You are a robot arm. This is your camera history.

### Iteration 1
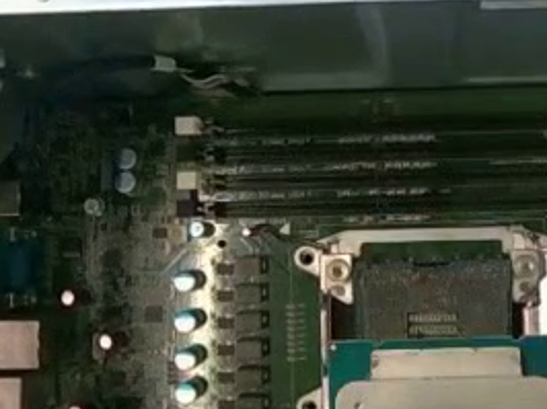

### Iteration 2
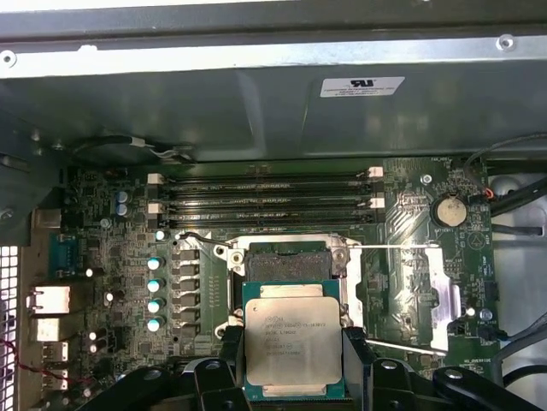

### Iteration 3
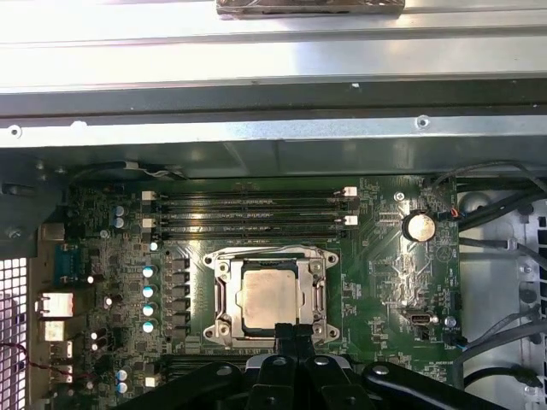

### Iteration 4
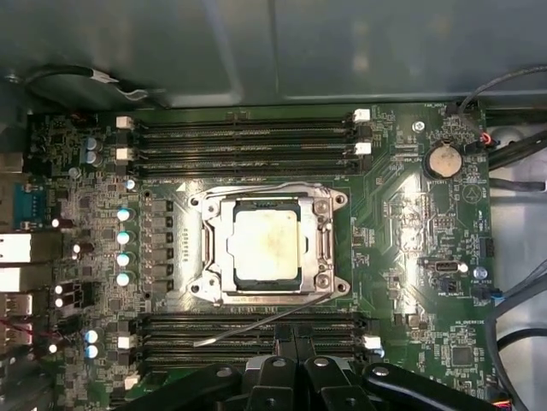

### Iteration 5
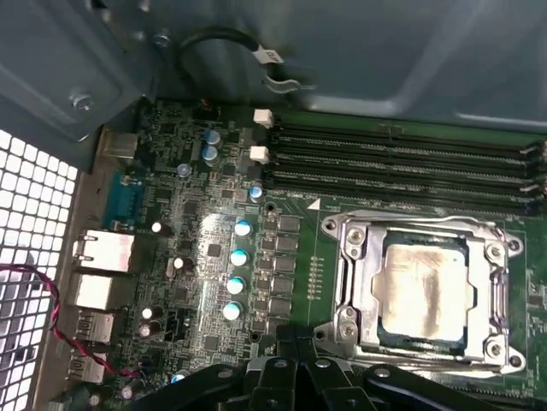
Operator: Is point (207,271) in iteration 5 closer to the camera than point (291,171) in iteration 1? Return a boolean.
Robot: True
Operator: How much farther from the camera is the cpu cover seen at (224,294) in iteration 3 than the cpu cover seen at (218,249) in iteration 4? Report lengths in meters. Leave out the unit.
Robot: 0.041
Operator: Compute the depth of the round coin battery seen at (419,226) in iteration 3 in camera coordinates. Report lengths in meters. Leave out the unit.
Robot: 0.250
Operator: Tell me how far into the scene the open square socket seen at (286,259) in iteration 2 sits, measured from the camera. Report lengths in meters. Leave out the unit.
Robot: 0.233
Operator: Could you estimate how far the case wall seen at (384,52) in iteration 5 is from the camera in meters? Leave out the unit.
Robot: 0.140
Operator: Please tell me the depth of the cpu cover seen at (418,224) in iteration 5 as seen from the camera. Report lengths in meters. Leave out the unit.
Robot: 0.173
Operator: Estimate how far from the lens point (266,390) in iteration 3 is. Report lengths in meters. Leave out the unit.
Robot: 0.092
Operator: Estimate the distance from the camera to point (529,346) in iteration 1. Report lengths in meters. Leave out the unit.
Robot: 0.160
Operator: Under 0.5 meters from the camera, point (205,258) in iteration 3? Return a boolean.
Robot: True
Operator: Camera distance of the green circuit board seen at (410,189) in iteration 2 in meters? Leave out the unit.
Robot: 0.238
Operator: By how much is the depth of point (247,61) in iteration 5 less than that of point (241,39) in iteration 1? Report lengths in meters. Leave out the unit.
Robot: 0.095
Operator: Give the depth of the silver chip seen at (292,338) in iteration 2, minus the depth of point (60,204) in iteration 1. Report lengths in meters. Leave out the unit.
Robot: -0.176
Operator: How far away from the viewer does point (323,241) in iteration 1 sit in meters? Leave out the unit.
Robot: 0.310
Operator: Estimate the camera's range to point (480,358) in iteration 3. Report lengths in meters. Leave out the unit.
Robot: 0.262
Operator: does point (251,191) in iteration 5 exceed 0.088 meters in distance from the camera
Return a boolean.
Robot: True
